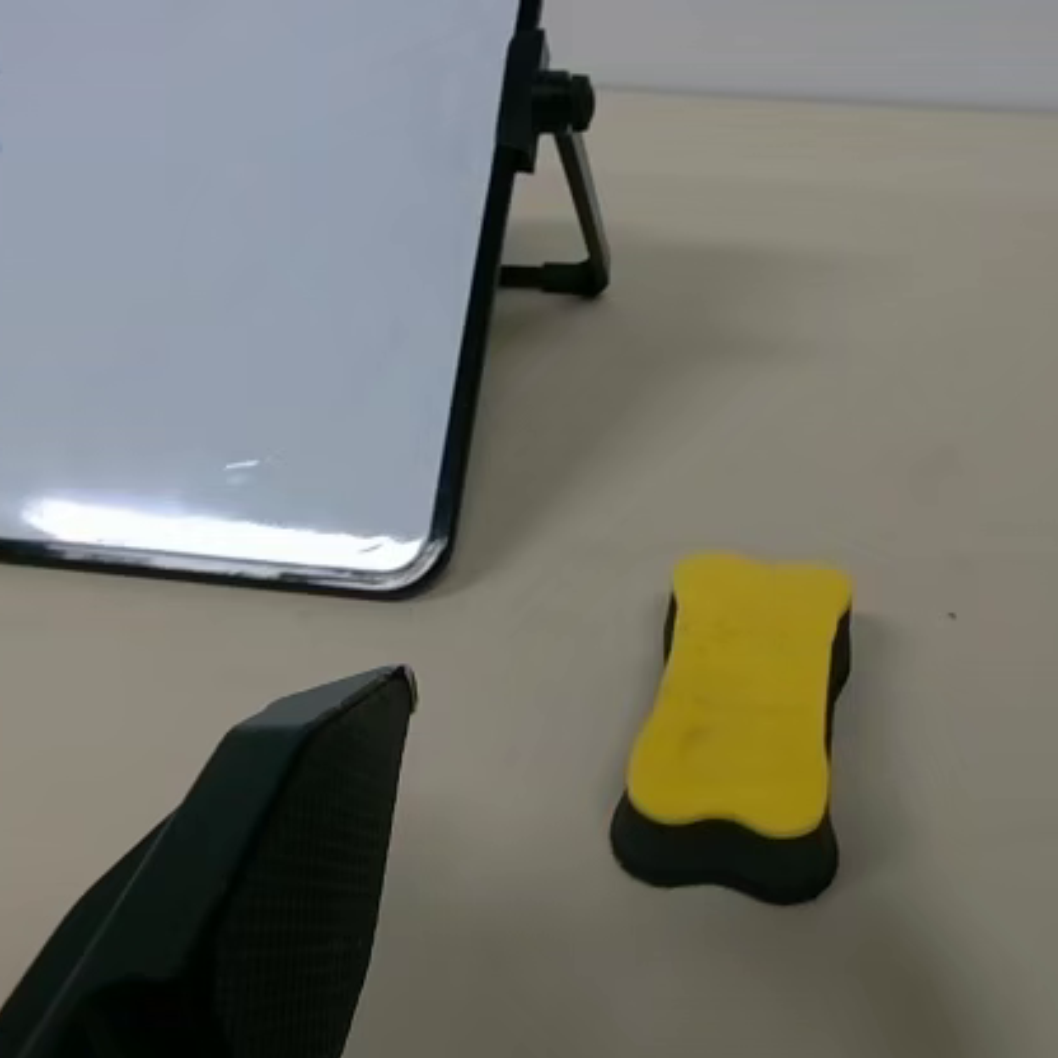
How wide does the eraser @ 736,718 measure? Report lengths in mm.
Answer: approx. 30 millimetres
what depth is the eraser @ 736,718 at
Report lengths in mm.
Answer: approx. 166 millimetres
